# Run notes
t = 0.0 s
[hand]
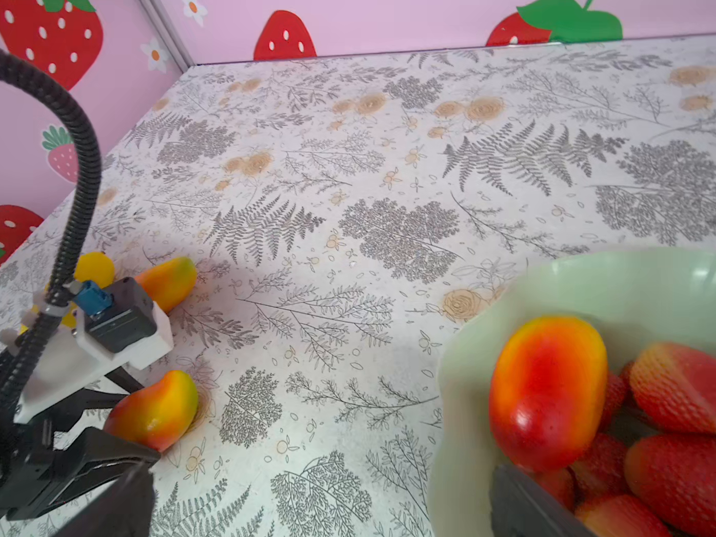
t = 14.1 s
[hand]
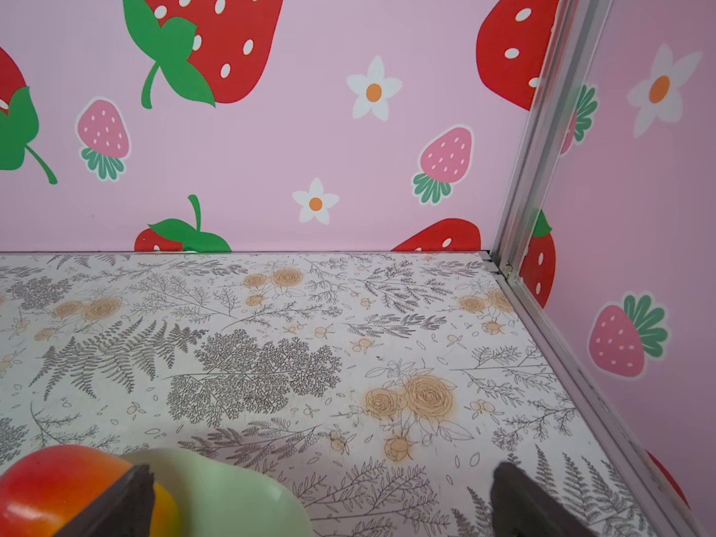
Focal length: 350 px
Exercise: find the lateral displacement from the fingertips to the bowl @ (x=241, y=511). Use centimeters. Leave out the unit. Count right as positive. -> -4.0
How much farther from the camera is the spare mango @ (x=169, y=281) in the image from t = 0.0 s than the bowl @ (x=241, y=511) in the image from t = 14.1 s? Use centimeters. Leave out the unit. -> 18.2
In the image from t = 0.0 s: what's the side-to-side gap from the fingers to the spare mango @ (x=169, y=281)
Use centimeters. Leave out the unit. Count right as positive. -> -15.6
